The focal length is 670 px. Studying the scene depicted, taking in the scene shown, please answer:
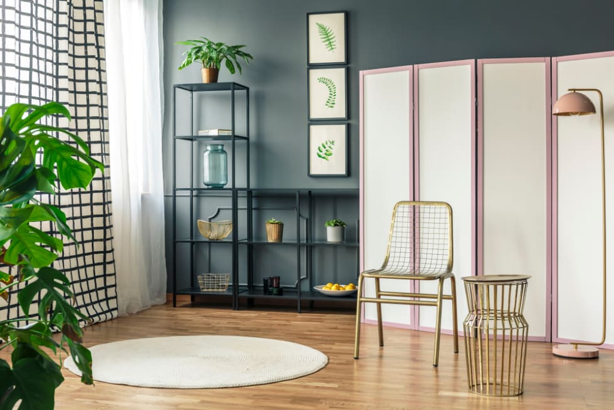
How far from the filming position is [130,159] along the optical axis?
5.16 meters

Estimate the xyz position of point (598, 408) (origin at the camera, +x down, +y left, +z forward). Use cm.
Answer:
(83, -119, 275)

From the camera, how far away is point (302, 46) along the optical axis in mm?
5297

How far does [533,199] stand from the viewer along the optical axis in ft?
13.3

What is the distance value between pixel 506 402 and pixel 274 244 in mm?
2598

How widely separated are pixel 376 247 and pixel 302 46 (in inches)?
70.4

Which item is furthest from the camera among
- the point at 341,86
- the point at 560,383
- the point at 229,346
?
the point at 341,86

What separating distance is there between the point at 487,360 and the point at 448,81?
6.54ft

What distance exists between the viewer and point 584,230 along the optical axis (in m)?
3.94

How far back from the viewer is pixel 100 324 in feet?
15.1

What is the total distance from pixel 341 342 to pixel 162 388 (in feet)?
4.23

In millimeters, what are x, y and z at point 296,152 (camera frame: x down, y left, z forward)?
(-414, 82, 5324)

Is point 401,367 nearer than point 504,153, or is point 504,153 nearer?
point 401,367

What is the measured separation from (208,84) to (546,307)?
2.93 meters

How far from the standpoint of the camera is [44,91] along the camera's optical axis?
4.15 metres

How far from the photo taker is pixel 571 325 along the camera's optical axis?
397cm

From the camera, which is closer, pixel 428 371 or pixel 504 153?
pixel 428 371

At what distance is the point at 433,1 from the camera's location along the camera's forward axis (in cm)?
500

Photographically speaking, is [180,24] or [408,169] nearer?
[408,169]

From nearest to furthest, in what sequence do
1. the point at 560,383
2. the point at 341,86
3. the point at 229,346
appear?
1. the point at 560,383
2. the point at 229,346
3. the point at 341,86

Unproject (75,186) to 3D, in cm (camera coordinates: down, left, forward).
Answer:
(-5, 65, 189)

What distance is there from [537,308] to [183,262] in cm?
290

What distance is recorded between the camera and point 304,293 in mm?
5180
